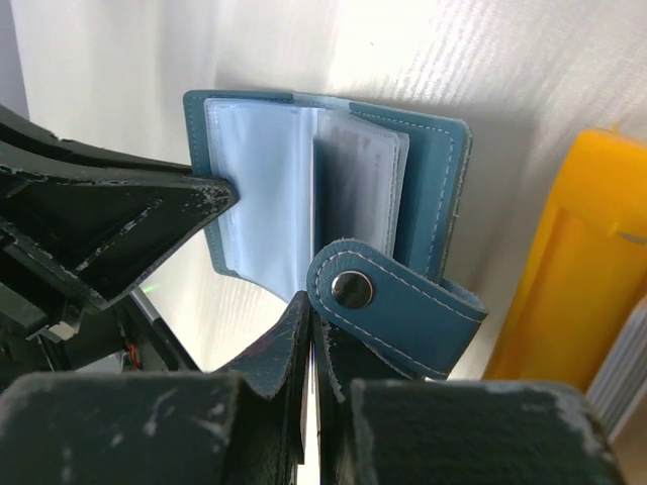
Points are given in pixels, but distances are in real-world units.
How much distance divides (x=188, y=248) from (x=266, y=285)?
0.103 m

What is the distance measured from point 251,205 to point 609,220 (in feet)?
0.497

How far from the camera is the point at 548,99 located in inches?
4.15

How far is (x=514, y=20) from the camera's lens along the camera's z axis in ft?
0.346

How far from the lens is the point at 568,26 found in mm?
98

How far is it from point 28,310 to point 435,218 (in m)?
0.165

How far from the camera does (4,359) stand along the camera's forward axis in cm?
30.9

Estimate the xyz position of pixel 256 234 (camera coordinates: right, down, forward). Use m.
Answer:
(-0.033, -0.005, 0.196)

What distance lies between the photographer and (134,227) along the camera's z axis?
181mm

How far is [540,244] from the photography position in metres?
0.085

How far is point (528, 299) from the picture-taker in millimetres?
89

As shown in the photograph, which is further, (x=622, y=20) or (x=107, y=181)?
(x=107, y=181)

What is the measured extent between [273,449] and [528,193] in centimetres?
10.2

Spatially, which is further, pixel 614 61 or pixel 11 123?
pixel 11 123

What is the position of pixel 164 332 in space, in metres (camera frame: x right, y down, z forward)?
(-0.145, 0.079, 0.359)

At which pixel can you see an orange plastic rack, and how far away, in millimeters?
[566, 253], 77 millimeters

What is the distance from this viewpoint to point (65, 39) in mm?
326

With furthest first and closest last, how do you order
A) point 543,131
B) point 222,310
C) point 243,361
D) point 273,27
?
point 222,310 → point 273,27 → point 543,131 → point 243,361
